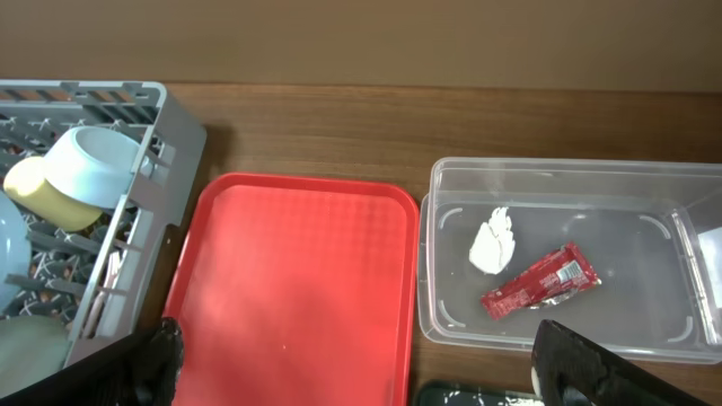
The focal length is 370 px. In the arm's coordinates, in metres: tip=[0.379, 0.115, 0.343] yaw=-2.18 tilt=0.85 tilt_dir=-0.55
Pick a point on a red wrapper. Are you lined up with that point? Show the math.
Red wrapper: pixel (562, 275)
Spot straight below the gripper: (378, 358)
Gap right in the picture ≈ 0.210 m
Gap up in the picture ≈ 0.088 m
Picture right, in the arm's axes = (cos(yaw), sin(yaw)) = (cos(-2.18), sin(-2.18)) = (-0.572, -0.820)
Picture up, in the arm's axes = (-sin(yaw), cos(yaw)) = (0.820, -0.572)
Move = gap right × picture right + gap up × picture up = 0.210 × (-0.572, -0.820) + 0.088 × (0.820, -0.572) = (-0.048, -0.223) m
Goal = tip + move = (0.379, 0.115) + (-0.048, -0.223) = (0.331, -0.108) m
Distance to move = √((-0.048)² + (-0.223)²) = 0.228 m
Lined up (within 0.02 m)? 0.228 ≥ 0.02, so no
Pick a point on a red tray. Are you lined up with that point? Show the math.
Red tray: pixel (289, 303)
Spot straight below the gripper: (378, 358)
Gap right in the picture ≈ -0.109 m
Gap up in the picture ≈ 0.060 m
Picture right, in the arm's axes = (cos(yaw), sin(yaw)) = (cos(-2.18), sin(-2.18)) = (-0.572, -0.820)
Picture up, in the arm's axes = (-sin(yaw), cos(yaw)) = (0.820, -0.572)
Move = gap right × picture right + gap up × picture up = -0.109 × (-0.572, -0.820) + 0.060 × (0.820, -0.572) = (0.112, 0.055) m
Goal = tip + move = (0.379, 0.115) + (0.112, 0.055) = (0.491, 0.170) m
Distance to move = √(0.112² + 0.055²) = 0.125 m
Lined up (within 0.02 m)? 0.125 ≥ 0.02, so no
